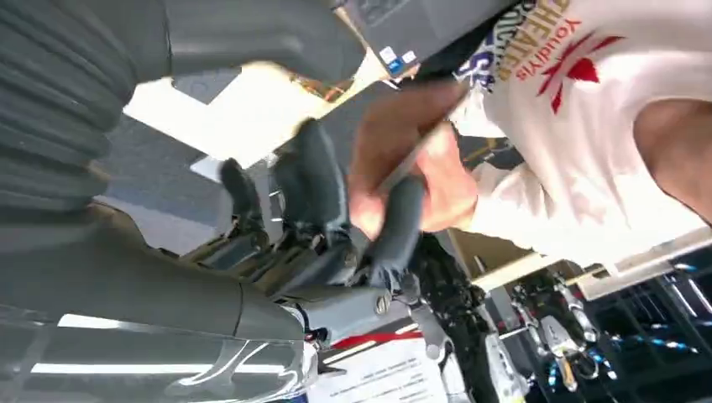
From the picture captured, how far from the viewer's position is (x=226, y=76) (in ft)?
1.498

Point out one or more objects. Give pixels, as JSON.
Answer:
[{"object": "card", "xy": [424, 142]}]

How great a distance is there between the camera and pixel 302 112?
0.547 metres
